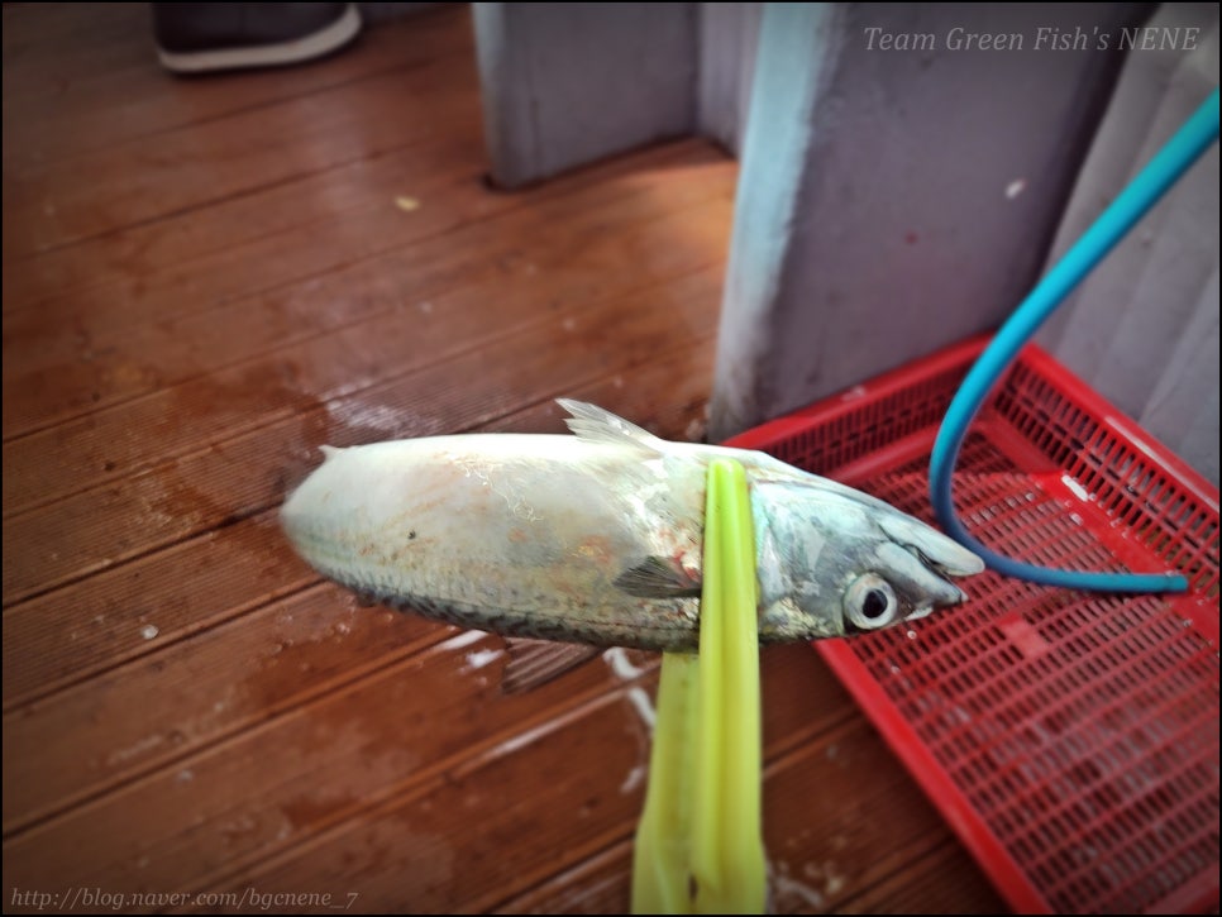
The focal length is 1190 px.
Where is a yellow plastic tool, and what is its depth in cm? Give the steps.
Position in the image: (709, 736)
Edge pixels: (693, 911), (735, 463)
Span in the image = √((735 − 693)² + (911 − 463)²) = 450 px
Physical span ≈ 14.9 cm
Distance from the camera = focal length × physical span ÷ span in the image = 1190 × 14.9 ÷ 450 = 39.4 cm
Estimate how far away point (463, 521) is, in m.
0.397
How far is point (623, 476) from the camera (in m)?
0.421
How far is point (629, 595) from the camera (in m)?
0.395
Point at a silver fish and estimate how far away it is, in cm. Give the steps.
Position in the image: (605, 536)
Edge pixels: (286, 511), (979, 567)
Span in the image = √((979 − 286)² + (567 − 511)²) = 695 px
Physical span ≈ 24.0 cm
Distance from the camera = focal length × physical span ÷ span in the image = 1190 × 24.0 ÷ 695 = 41.1 cm
